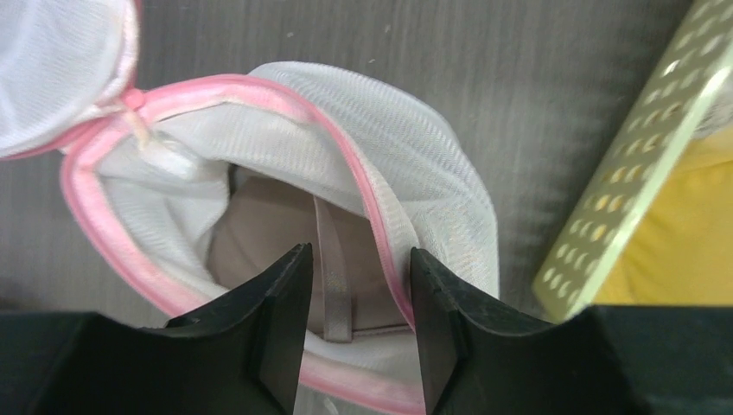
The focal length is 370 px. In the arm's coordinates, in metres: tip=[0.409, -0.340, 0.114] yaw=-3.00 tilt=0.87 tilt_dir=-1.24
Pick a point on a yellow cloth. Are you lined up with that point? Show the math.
Yellow cloth: at (672, 270)
Spot straight below the gripper: (371, 247)
Error right in the picture ≈ 0.141 m
Error up in the picture ≈ -0.012 m
Picture right, in the arm's axes = (cos(yaw), sin(yaw)) = (cos(-3.00), sin(-3.00)) = (-0.990, -0.141)
Picture up, in the arm's axes = (-sin(yaw), cos(yaw)) = (0.141, -0.990)
Move = error right * picture right + error up * picture up = 0.141 * (-0.990, -0.141) + (-0.012) * (0.141, -0.990) = (-0.141, -0.008) m
Target = tip + move = (0.409, -0.340) + (-0.141, -0.008) = (0.268, -0.348) m
Distance to move = sqrt((-0.141)^2 + (-0.008)^2) = 0.141 m
Lined up (within 0.02 m)? 0.141 >= 0.02, so no
